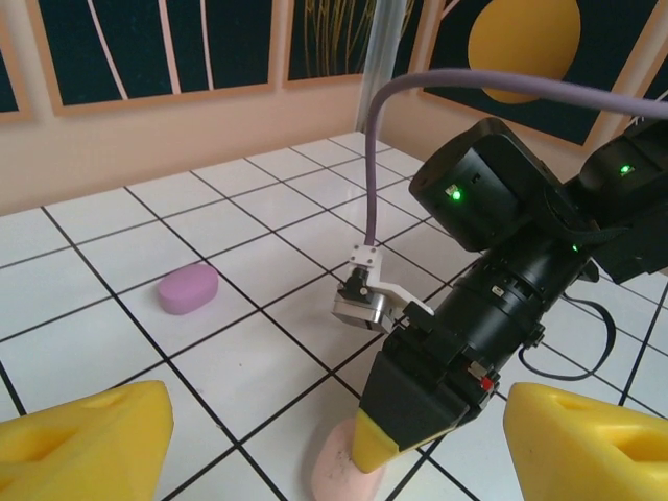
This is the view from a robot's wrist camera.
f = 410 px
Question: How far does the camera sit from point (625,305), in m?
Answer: 0.509 metres

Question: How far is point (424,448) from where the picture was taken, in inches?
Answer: 12.5 inches

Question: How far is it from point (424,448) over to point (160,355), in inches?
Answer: 9.0 inches

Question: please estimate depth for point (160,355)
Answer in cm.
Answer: 35.0 centimetres

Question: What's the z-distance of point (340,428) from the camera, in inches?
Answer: 11.5 inches

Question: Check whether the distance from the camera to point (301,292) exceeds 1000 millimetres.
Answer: no

